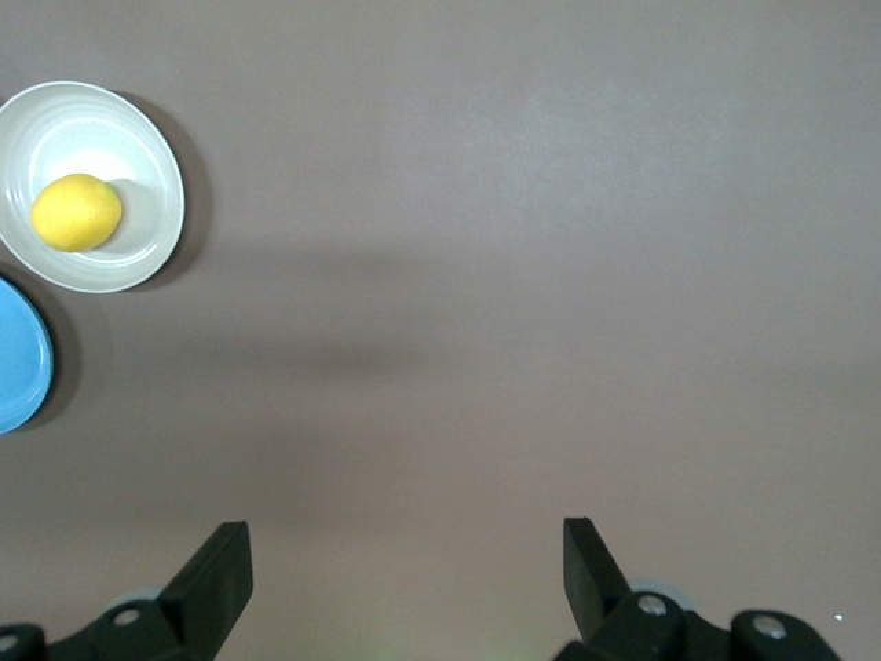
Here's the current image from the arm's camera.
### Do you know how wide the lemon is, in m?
Around 0.077m.

